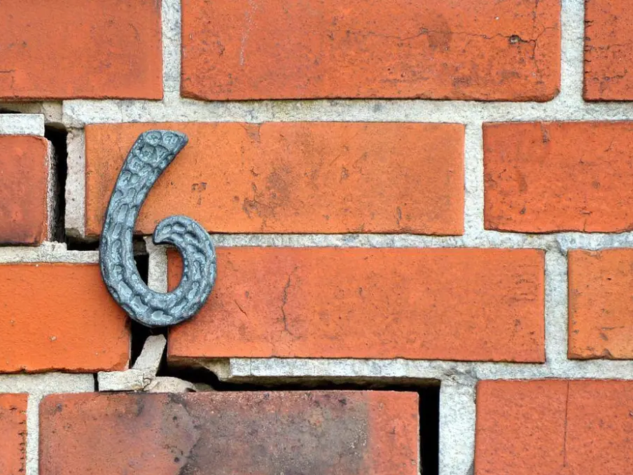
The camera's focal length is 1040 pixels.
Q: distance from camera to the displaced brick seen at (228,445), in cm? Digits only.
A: 64.4
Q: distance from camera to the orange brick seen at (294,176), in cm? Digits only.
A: 64.7
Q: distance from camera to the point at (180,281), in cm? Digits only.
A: 64.1
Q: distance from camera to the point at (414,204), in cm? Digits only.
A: 64.5
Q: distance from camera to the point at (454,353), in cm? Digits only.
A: 64.2
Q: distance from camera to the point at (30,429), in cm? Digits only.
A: 64.8
